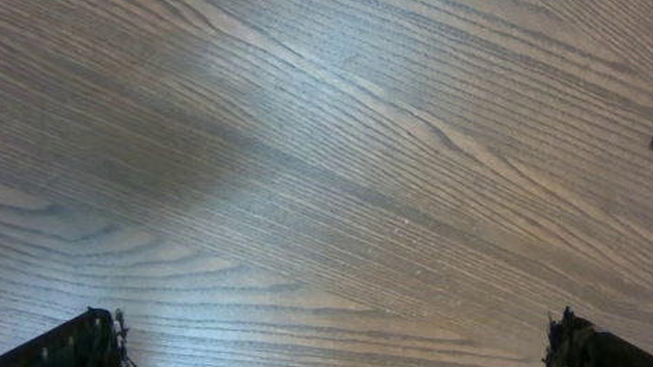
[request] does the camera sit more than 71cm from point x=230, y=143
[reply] nope
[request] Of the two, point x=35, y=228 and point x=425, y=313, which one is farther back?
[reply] point x=425, y=313
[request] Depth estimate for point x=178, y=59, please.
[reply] 30.0cm
